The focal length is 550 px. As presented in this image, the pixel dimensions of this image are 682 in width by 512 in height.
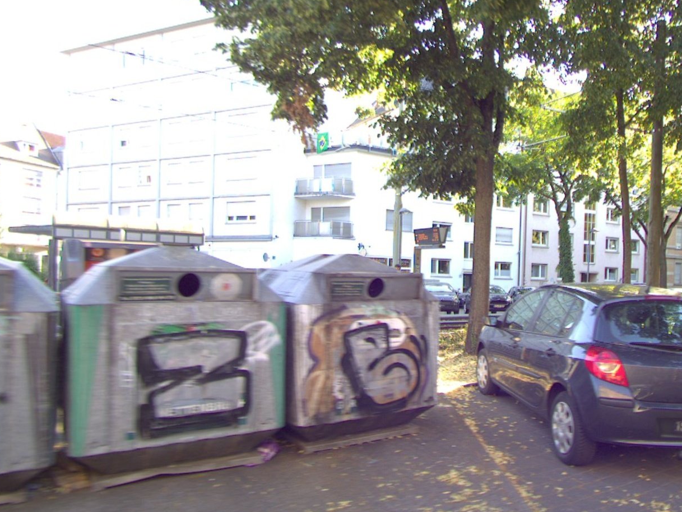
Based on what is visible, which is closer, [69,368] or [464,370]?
[69,368]

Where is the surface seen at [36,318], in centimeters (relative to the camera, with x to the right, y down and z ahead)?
(-189, 38, 361)

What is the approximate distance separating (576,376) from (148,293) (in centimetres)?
331

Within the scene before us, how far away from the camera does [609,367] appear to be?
4165mm

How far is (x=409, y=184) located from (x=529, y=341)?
17.3 feet

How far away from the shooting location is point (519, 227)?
4618 cm

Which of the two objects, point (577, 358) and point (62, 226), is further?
point (62, 226)

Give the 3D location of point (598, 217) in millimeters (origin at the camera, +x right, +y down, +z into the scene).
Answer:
(24490, -3579, 50751)

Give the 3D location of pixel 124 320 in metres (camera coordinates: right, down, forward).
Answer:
(-1.44, 0.42, 3.84)

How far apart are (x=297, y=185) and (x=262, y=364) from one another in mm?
36630

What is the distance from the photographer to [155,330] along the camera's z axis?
3.92 metres

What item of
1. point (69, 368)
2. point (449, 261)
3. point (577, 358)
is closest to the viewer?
point (69, 368)

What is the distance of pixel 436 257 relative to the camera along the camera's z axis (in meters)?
42.2

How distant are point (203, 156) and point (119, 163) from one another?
28.1 feet

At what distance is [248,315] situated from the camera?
4238 millimetres

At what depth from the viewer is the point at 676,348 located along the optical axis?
421cm

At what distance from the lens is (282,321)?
4534 millimetres

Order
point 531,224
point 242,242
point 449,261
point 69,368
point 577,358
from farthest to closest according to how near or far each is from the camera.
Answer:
point 531,224 → point 449,261 → point 242,242 → point 577,358 → point 69,368

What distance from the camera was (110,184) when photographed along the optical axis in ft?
150

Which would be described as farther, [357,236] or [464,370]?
[357,236]

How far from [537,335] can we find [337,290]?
85.2 inches

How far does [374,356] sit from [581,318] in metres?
1.78

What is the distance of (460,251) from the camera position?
43234 millimetres
